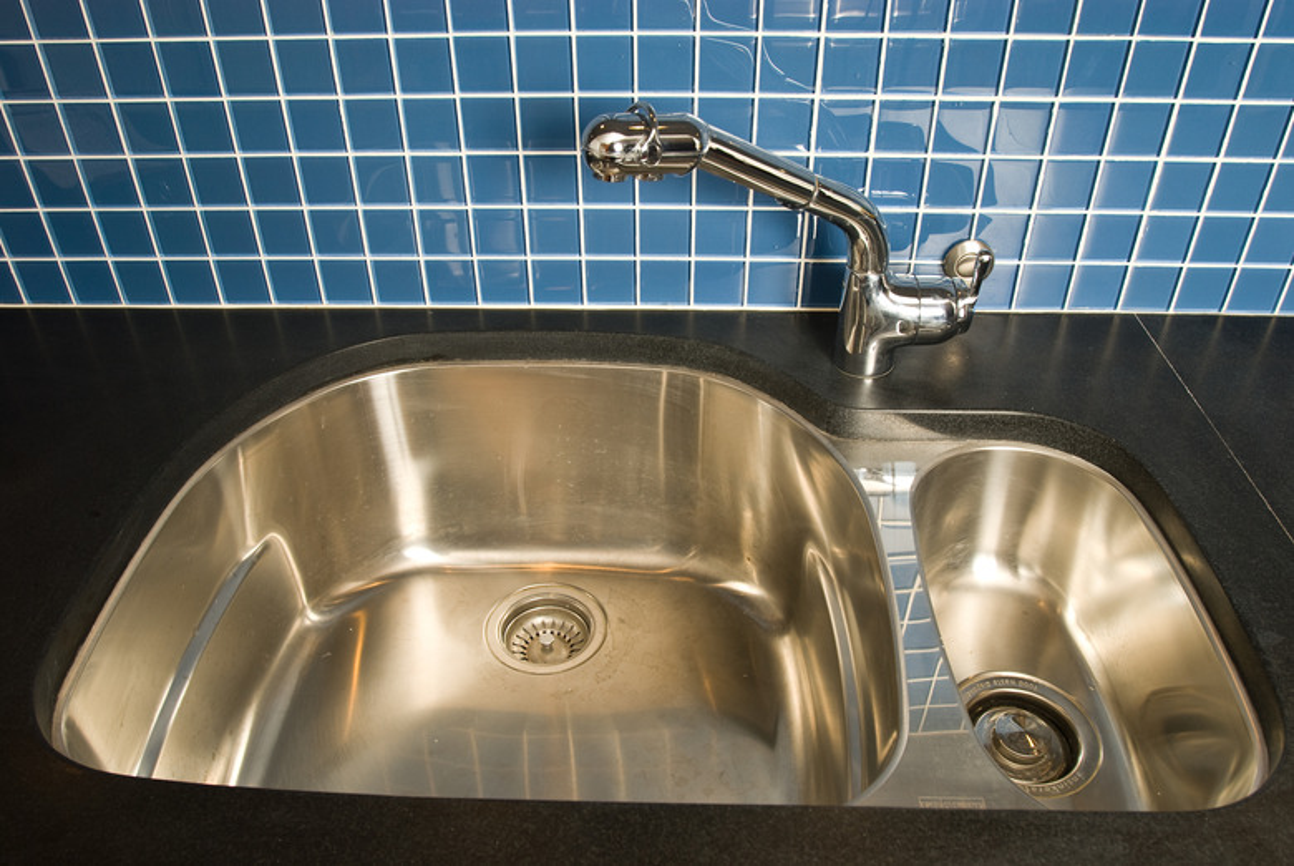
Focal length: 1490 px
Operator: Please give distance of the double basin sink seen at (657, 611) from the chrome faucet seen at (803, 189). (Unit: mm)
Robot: approx. 348 mm
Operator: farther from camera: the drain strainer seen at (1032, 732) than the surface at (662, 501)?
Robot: no
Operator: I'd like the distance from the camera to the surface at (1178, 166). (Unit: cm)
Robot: approx. 108.4 cm
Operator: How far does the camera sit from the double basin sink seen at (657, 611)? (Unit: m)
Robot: approx. 1.151 m
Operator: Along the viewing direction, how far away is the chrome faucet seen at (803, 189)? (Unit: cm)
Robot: approx. 100.6 cm
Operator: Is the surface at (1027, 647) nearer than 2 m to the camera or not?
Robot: yes
